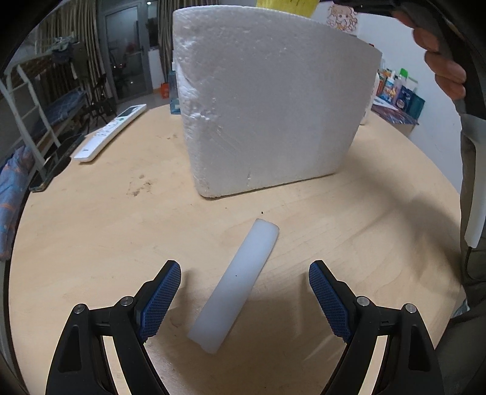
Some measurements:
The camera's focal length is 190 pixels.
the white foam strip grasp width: 0.9in.
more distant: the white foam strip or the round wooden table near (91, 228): The round wooden table.
